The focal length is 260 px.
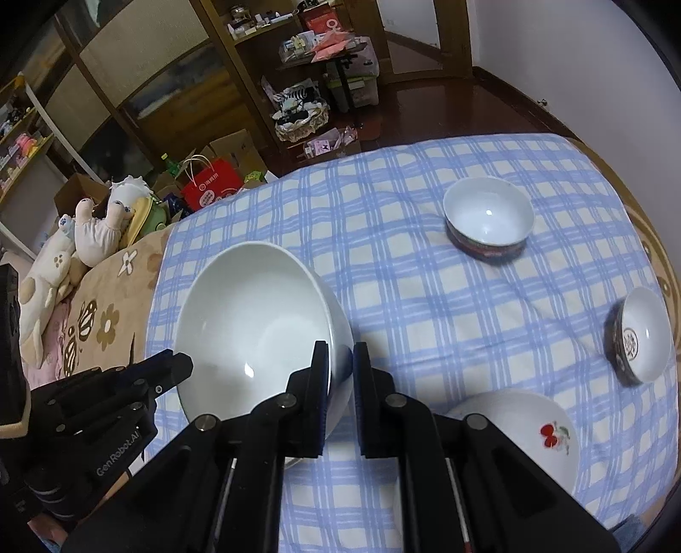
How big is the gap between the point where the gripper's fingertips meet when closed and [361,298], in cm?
16.7

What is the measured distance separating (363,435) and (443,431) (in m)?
0.024

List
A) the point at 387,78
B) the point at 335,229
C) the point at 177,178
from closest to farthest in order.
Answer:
1. the point at 335,229
2. the point at 177,178
3. the point at 387,78

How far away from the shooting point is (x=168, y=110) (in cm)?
94.8

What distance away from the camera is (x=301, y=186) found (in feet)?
1.368

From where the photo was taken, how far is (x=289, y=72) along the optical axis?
1064mm

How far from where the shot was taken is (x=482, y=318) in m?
0.242

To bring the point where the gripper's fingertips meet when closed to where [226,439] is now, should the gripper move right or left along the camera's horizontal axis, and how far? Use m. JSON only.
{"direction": "left", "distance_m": 0.035}

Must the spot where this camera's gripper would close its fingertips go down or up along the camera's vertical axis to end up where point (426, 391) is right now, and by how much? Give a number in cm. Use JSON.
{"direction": "down", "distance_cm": 7.1}

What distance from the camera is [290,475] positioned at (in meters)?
0.225

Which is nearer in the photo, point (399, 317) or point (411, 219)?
point (399, 317)

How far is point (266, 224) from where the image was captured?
40.4cm

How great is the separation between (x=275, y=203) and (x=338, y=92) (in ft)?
3.941

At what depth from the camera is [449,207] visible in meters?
0.280

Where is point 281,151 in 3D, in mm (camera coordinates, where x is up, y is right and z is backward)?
(665, -295, -1199)

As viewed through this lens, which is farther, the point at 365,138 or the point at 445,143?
the point at 365,138

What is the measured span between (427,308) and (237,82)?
1270 millimetres

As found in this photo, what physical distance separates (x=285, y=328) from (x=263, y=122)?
129.4 cm

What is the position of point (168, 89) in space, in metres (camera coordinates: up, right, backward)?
(0.987, -0.879, -0.852)

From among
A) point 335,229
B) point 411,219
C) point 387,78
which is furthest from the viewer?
point 387,78

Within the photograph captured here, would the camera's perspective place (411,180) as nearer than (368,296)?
No

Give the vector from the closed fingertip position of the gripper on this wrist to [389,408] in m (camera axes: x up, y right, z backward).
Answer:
(-0.003, 0.014, 0.055)

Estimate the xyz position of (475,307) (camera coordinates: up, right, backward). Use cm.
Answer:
(-2.8, 14.3, -24.9)

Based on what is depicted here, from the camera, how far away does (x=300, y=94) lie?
1.041 meters

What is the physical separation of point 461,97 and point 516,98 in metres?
0.387

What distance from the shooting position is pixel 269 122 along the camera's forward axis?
1116mm

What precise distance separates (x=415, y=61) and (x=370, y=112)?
726 millimetres
